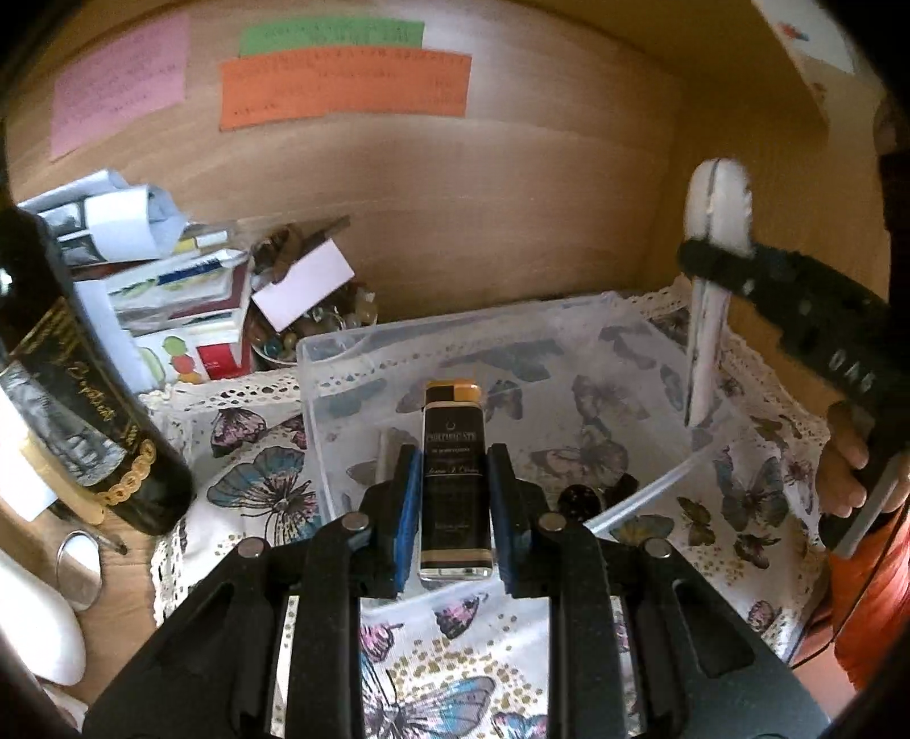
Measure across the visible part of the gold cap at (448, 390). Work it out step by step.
True span ~ 2.2 cm
Edges: (426, 389), (481, 392)
Apparent span = sqrt((481 - 426)**2 + (392 - 389)**2) = 55 px
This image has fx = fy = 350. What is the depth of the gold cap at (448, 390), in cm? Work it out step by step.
Distance from the camera = focal length * true span / apparent span = 350 * 2.2 / 55 = 14.0 cm
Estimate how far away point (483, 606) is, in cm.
15.5
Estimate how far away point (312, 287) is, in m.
0.227
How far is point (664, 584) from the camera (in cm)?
5.2
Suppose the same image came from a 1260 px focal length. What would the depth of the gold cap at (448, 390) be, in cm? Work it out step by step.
Distance from the camera = focal length * true span / apparent span = 1260 * 2.2 / 55 = 50.4 cm
